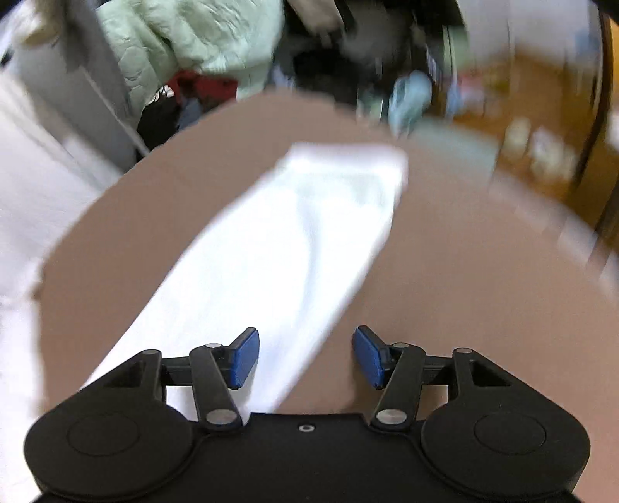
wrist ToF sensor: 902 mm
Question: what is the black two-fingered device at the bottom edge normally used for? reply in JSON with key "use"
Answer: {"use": "gripping and picking up objects"}

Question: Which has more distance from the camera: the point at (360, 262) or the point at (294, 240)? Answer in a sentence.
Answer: The point at (294, 240) sits farther back.

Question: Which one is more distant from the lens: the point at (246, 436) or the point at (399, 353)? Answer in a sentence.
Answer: The point at (399, 353) sits farther back.

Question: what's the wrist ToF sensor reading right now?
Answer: 902 mm

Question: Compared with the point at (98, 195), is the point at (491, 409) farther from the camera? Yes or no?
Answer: No

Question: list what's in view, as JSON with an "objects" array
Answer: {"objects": ["black gripper with blue fingertips", "white cloth", "brown surface", "pale green quilted fabric", "wooden floor"]}

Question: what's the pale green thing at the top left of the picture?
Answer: quilted fabric

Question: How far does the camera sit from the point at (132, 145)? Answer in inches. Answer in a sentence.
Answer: The point at (132, 145) sits about 28.5 in away.

